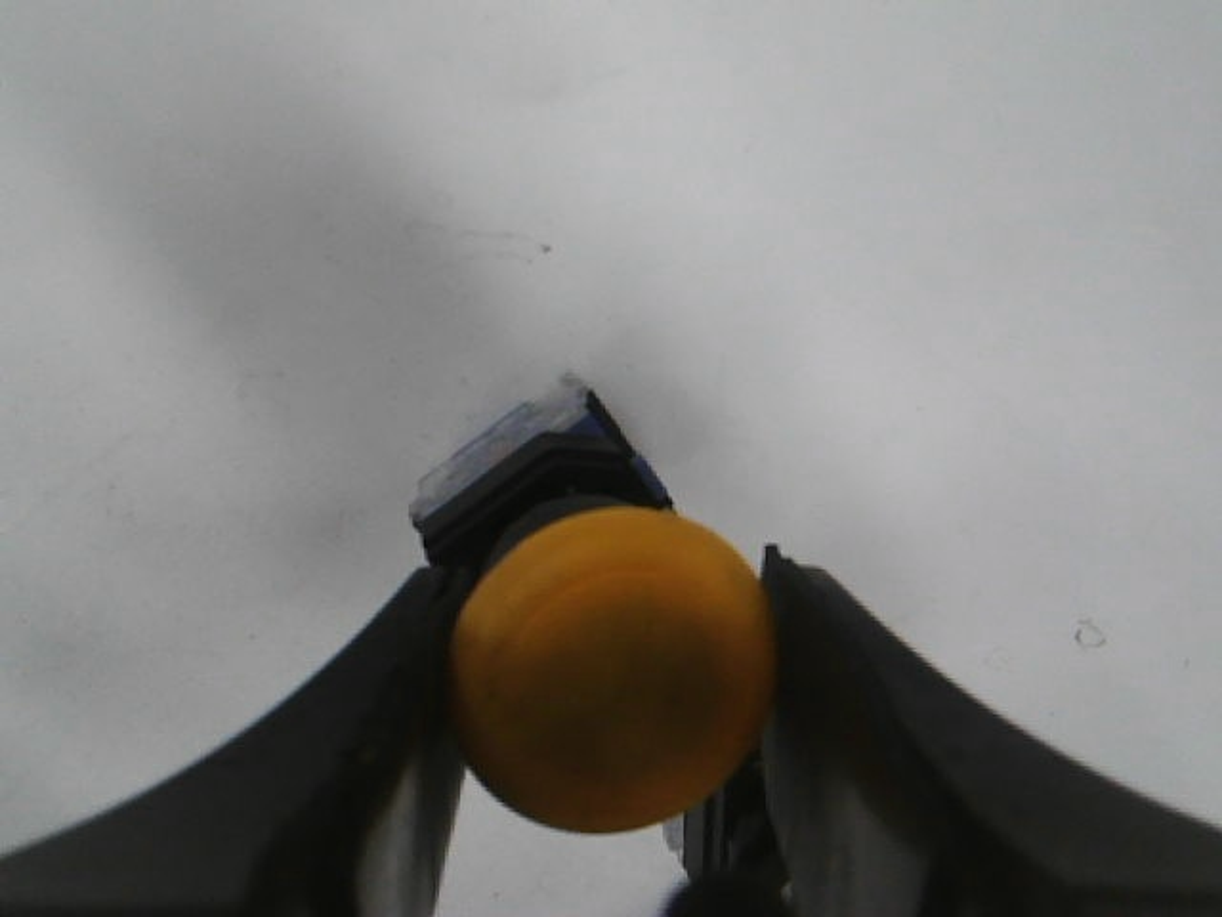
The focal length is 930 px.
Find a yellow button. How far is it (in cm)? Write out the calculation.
Position in the image: (613, 650)
Opposite edges: (451, 669), (774, 669)
Size in the image = 774 − 451 = 323 px
Physical size ≈ 3.7 cm
Distance = focal length × physical size ÷ size in the image = 930 × 3.7 ÷ 323 = 10.7 cm
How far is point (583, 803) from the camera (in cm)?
10.3
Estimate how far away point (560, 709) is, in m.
0.102
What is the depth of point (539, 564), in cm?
10.5
